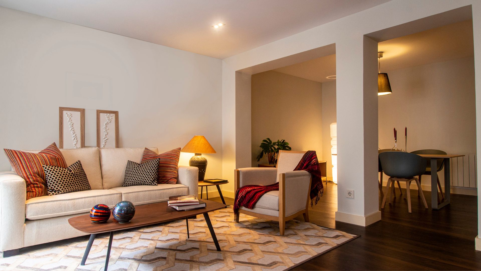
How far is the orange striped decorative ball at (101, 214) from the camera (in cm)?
203.7
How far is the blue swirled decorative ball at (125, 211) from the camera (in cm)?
204.5
